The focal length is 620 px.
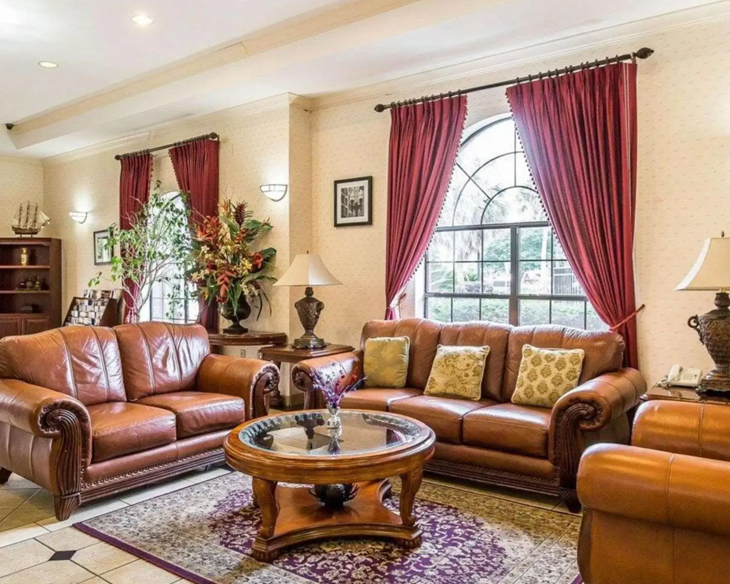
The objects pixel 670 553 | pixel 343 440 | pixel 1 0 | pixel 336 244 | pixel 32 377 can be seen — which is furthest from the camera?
pixel 336 244

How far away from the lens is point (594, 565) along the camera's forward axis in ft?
7.23

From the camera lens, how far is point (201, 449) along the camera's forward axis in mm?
4054

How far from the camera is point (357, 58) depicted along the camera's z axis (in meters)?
4.95

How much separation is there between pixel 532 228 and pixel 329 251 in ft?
6.74

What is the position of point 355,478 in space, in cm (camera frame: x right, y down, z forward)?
(-4, 84, 275)

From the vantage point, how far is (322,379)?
437 centimetres

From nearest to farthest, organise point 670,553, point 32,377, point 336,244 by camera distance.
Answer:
point 670,553, point 32,377, point 336,244

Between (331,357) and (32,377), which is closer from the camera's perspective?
(32,377)

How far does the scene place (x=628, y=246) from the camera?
4.16 m

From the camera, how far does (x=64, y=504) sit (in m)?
3.37

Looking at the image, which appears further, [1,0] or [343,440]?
[1,0]

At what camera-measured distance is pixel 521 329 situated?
443 cm

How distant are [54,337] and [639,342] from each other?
3.93m

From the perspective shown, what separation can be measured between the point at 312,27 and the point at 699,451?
13.2ft

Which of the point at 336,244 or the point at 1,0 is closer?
the point at 1,0

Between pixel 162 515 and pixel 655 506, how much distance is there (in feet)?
8.48

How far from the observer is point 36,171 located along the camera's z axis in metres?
9.56

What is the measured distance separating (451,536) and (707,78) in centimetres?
330

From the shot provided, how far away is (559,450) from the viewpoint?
340 centimetres

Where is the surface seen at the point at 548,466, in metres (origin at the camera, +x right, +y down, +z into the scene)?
(1.05, 1.00, 3.46)

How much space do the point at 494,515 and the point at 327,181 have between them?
3.71m

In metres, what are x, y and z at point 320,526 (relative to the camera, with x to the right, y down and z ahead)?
(-0.22, 1.15, 3.00)
